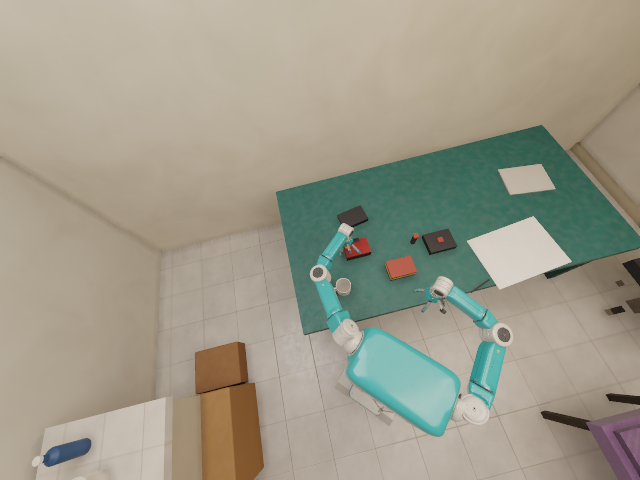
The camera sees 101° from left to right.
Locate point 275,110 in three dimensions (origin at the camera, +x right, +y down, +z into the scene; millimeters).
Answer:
(-271, -787, 1609)

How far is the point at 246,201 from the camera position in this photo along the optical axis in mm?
2312

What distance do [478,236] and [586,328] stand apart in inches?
51.74

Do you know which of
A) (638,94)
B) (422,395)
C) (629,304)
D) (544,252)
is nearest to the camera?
(422,395)

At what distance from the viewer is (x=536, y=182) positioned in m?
1.820

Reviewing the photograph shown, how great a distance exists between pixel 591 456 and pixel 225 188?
3151 millimetres

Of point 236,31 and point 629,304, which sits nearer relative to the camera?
point 236,31

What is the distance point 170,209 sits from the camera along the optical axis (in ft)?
7.141

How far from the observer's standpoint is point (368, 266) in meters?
1.693

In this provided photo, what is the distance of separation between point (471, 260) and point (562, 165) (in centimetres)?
103.8

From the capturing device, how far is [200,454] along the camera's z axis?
59.33 inches

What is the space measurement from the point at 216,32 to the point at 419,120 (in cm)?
141.6

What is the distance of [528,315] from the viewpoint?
84.09 inches

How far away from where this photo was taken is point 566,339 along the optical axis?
6.686ft

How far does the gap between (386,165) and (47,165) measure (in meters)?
2.186

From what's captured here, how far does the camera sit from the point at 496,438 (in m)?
1.825

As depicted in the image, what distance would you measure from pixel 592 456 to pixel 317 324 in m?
2.033

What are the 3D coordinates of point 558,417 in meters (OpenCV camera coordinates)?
(1.537, 1.144, 1.705)

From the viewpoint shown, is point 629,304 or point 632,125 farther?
point 632,125

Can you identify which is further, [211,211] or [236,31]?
[211,211]

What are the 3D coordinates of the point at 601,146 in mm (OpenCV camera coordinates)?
(2671, -887, 2511)

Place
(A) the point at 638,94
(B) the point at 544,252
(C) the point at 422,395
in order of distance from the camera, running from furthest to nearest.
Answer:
1. (A) the point at 638,94
2. (B) the point at 544,252
3. (C) the point at 422,395

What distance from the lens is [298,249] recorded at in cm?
179.2
